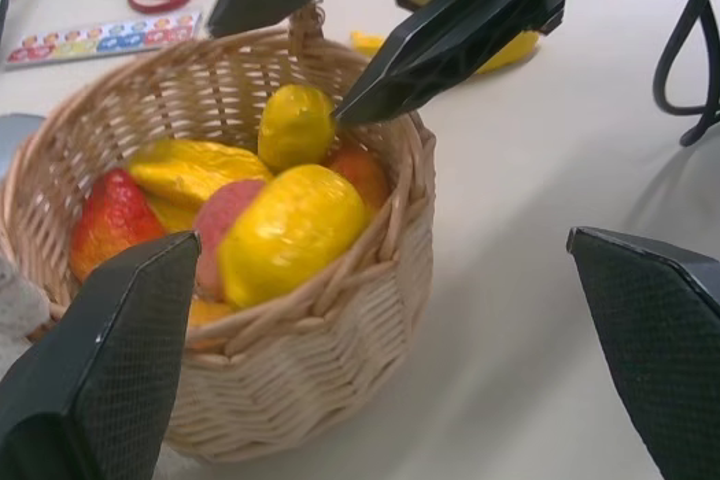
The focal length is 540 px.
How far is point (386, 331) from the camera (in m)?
0.211
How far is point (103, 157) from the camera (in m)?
0.288
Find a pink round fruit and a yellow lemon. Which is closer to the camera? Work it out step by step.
Pink round fruit: pixel (218, 213), depth ≈ 24.7 cm
Yellow lemon: pixel (306, 216), depth ≈ 21.9 cm
Depths: 21.9 < 24.7
Answer: yellow lemon
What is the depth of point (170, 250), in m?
0.087
